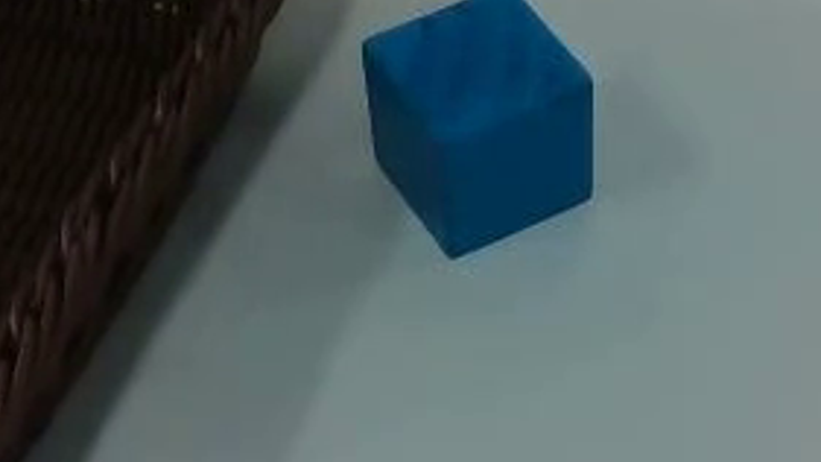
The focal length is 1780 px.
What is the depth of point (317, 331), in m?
0.49
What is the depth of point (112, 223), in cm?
43.1
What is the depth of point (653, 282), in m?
0.50
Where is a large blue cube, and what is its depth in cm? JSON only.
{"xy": [477, 89], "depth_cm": 48.4}
